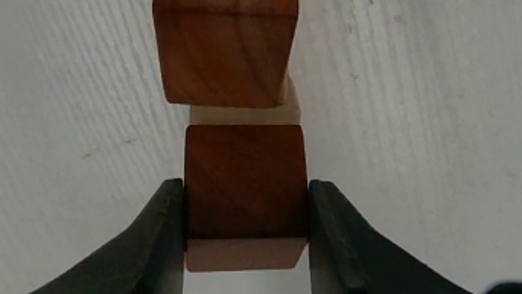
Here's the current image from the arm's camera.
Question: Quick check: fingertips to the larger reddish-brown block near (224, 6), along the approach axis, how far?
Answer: It's 20 mm.

